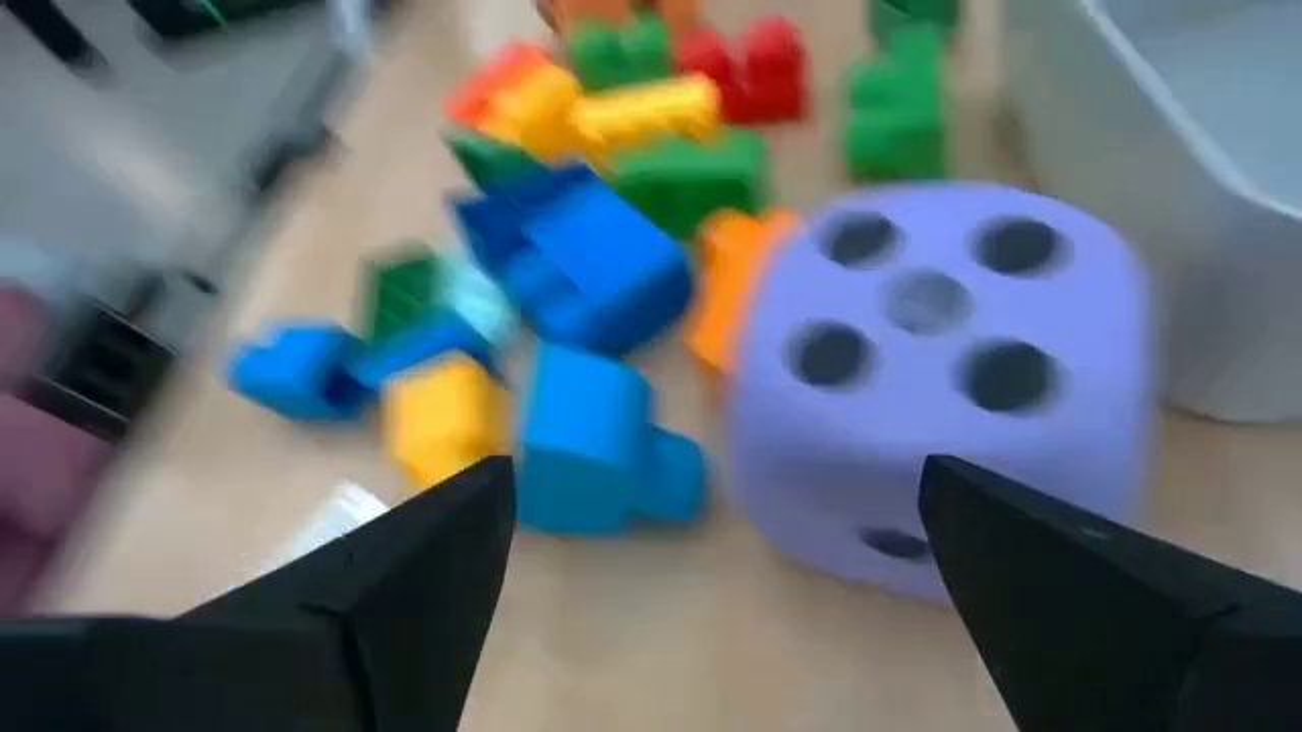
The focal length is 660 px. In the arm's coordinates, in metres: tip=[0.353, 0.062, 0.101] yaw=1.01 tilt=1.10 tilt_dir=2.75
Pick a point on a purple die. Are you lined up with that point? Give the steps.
Purple die: at (947, 334)
Spot straight below the gripper: (805, 656)
Gap right in the picture ≈ 0.044 m
Gap up in the picture ≈ 0.031 m
Picture right, in the arm's axes = (cos(yaw), sin(yaw)) = (cos(1.01), sin(1.01)) = (0.532, 0.847)
Picture up, in the arm's axes = (-sin(yaw), cos(yaw)) = (-0.847, 0.532)
Move = gap right × picture right + gap up × picture up = 0.044 × (0.532, 0.847) + 0.031 × (-0.847, 0.532) = (-0.003, 0.054) m
New position = tip + move = (0.353, 0.062) + (-0.003, 0.054) = (0.350, 0.116) m
Length of the move = √((-0.003)² + 0.054²) = 0.054 m
Lined up (within 0.02 m)? 0.054 ≥ 0.02, so no
